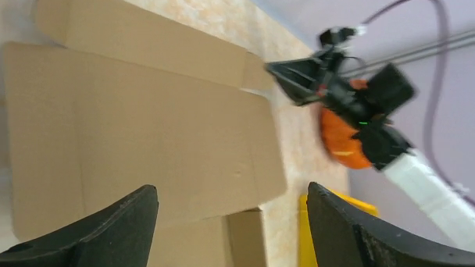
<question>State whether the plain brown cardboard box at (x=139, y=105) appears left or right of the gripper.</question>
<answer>left</answer>
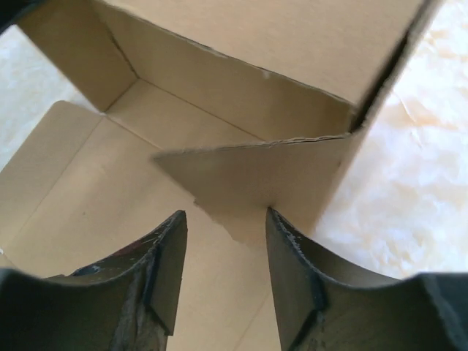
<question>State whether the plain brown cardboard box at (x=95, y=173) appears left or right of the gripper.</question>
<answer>left</answer>
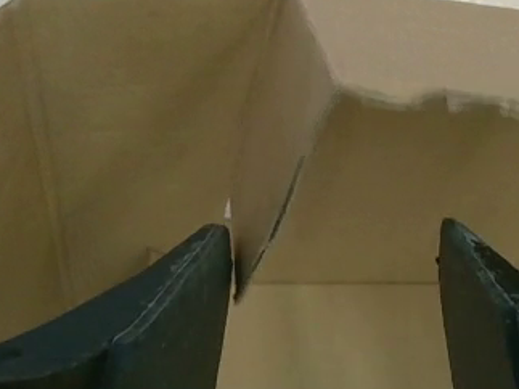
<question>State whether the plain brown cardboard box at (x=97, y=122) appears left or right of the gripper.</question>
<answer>left</answer>
